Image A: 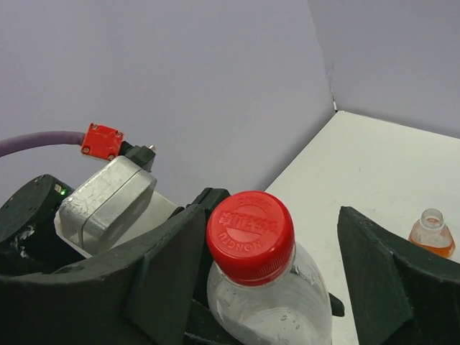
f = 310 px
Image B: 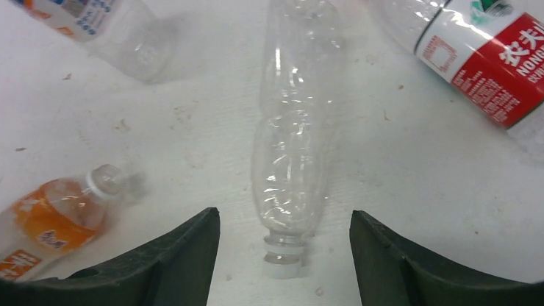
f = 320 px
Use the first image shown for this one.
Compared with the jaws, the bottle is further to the right in the image.
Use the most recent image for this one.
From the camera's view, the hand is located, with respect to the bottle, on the right.
